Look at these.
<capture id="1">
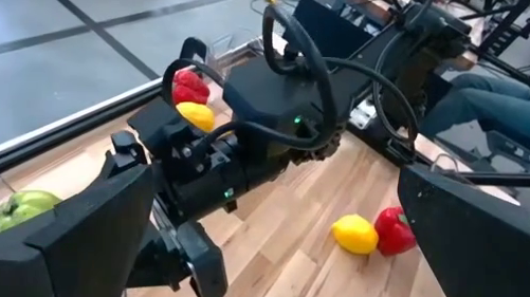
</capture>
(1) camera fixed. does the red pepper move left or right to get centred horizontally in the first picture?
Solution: Left
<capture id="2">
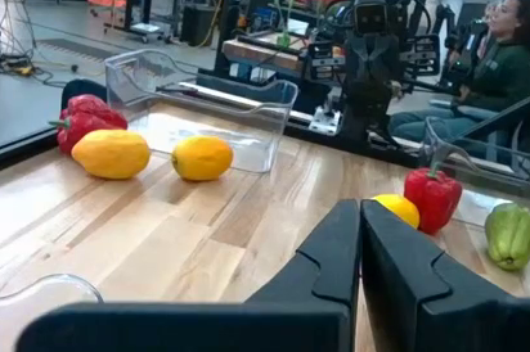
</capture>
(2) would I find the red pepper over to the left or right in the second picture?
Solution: Right
